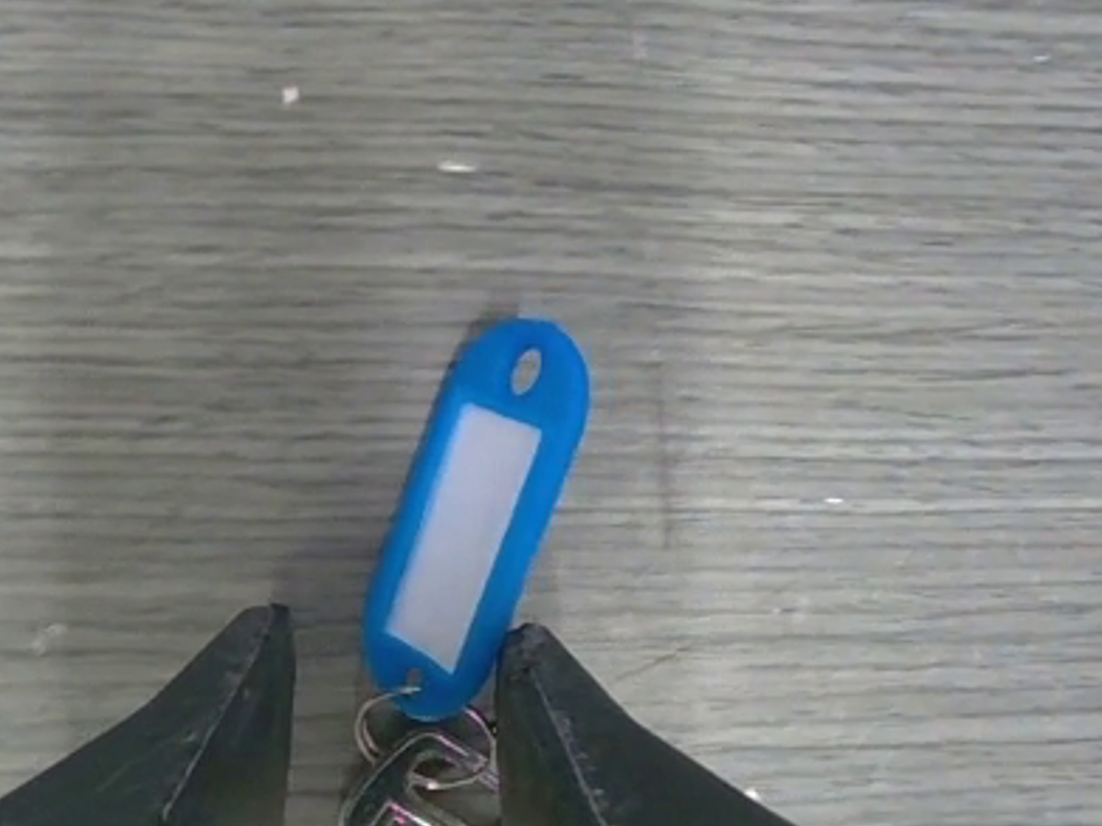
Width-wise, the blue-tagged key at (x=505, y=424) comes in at 2 centimeters.
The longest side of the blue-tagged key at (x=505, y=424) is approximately 5 centimeters.
